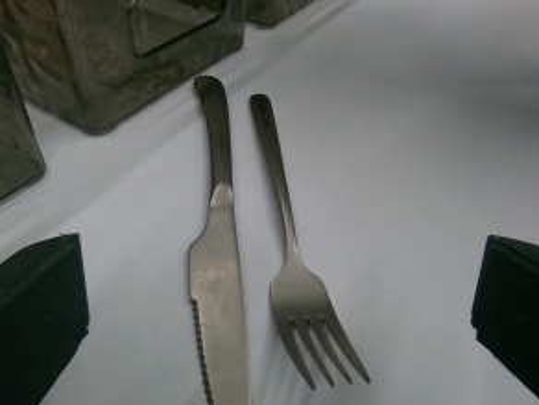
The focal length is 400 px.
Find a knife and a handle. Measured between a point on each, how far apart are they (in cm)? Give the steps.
Knife: pixel (215, 265), depth ≈ 16.6 cm
Handle: pixel (259, 100), depth ≈ 25.0 cm
Gap in the image plane ≈ 9.6 cm
Depth gap = 25.0 - 16.6 = 8.4 cm
Straight-line distance = √(gap in the image plane² + depth gap²) = √(9.6² + 8.4²) = 12.8 cm
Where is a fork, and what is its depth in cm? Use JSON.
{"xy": [305, 315], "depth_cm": 15.2}
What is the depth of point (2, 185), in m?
0.18
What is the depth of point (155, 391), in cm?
13.2
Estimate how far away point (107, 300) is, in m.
0.15
